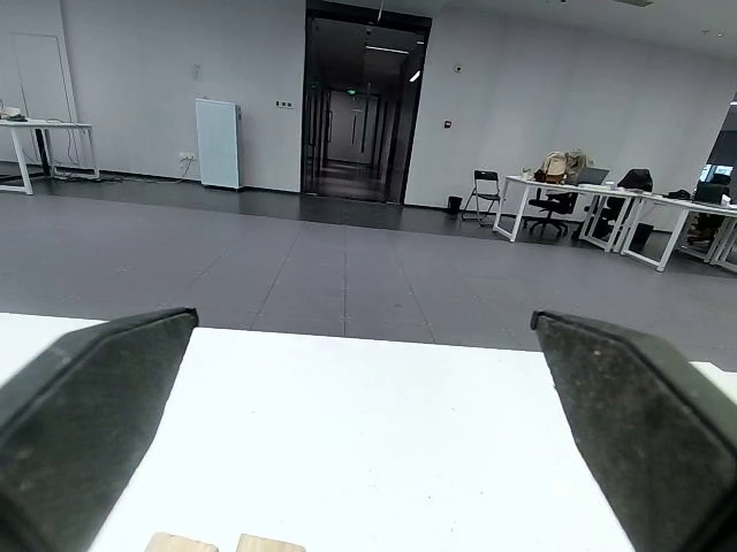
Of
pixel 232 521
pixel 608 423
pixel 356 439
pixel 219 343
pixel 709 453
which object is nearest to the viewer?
pixel 709 453

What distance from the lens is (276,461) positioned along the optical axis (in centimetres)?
25.4

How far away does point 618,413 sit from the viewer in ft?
0.216

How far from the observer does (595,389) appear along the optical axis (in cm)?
7.2

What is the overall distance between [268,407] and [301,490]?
83 mm

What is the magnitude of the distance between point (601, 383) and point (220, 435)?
0.269 m

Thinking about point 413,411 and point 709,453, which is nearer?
point 709,453

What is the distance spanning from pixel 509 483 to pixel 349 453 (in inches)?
4.77

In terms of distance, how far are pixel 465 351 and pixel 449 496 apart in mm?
193

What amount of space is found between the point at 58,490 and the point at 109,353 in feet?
0.076

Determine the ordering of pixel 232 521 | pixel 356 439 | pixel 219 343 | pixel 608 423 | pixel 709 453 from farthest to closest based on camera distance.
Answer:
pixel 219 343, pixel 356 439, pixel 232 521, pixel 608 423, pixel 709 453

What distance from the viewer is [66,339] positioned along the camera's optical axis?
6.3 cm

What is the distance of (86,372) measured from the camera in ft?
0.198

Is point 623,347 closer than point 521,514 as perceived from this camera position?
Yes

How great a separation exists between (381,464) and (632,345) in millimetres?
232

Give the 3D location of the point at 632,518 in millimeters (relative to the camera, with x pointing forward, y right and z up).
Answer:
(62, 48, -40)

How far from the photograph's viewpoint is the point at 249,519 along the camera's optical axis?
0.215 metres

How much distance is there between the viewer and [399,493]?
242 mm

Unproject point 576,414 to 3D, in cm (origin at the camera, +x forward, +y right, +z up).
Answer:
(7.8, 4.7, -2.7)

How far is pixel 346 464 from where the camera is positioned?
0.848 feet

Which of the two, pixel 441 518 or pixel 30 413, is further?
pixel 441 518

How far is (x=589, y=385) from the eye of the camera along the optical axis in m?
0.074

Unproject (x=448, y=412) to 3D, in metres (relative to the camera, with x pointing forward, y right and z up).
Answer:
(0.319, 0.075, -0.106)
